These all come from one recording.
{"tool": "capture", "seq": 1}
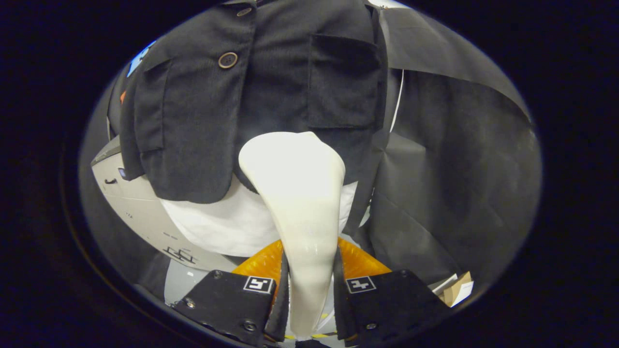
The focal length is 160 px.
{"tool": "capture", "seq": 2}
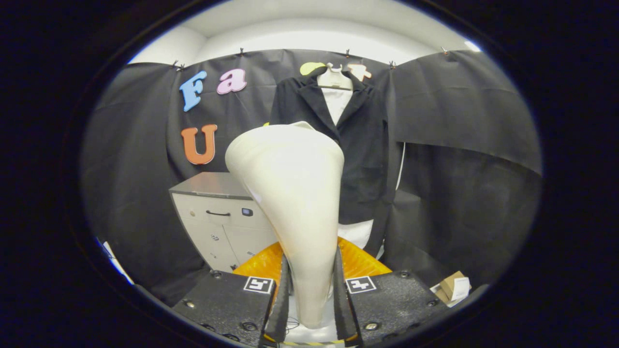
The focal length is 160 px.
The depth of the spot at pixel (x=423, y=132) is 29 inches.
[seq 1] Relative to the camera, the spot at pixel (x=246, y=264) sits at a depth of 3 inches.
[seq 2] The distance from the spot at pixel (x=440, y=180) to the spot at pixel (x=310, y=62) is 45 inches.
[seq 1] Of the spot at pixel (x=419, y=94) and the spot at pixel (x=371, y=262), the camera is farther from the spot at pixel (x=419, y=94).
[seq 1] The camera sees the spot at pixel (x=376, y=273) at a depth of 3 inches.
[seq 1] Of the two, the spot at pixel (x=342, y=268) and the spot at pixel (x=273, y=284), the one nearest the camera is the spot at pixel (x=273, y=284).
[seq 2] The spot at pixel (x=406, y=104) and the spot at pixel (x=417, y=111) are 5 inches apart.
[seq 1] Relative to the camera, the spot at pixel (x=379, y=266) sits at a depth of 3 inches.
